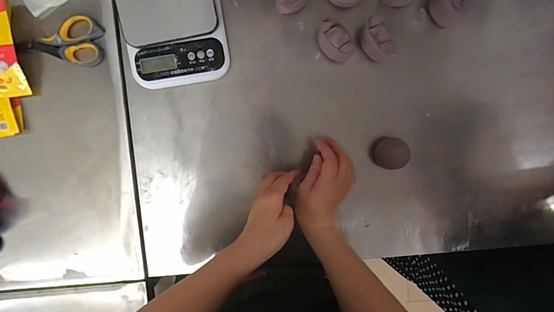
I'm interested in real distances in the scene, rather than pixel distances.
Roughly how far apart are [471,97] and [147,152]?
537 millimetres

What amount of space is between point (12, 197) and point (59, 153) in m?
0.112

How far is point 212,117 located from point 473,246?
1.640ft

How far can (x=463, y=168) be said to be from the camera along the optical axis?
0.496m

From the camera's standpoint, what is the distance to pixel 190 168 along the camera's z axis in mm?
477

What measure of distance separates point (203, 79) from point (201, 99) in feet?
0.106

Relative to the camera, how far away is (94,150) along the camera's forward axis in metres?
0.462

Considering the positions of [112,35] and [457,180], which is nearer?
[112,35]

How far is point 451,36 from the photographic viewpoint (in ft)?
1.503

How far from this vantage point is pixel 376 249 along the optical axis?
1.624 feet

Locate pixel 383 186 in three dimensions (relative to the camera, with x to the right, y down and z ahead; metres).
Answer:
(0.177, 0.051, 0.482)

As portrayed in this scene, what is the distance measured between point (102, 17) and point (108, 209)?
0.300 metres

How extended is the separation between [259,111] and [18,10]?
0.382 meters

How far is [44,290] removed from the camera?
0.492 meters

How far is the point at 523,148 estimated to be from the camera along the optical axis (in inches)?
18.99

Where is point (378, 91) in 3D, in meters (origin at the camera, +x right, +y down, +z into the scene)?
(0.164, -0.104, 0.467)

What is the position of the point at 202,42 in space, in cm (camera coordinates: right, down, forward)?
(-11.2, -17.0, 43.2)

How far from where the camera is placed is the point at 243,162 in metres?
0.478

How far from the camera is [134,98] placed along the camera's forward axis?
45.9 cm
